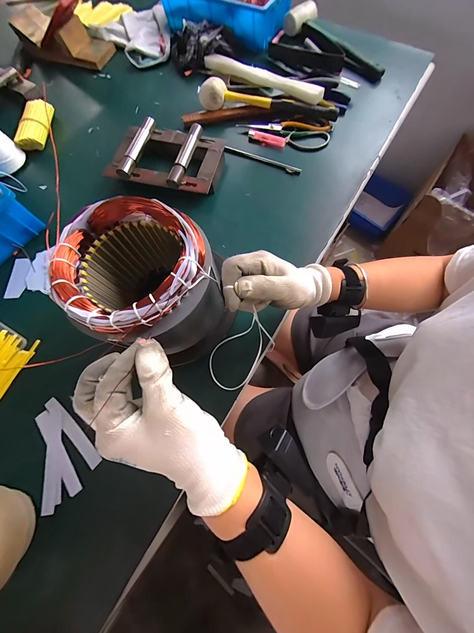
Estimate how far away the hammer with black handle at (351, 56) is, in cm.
61.2
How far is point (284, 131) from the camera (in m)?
0.527
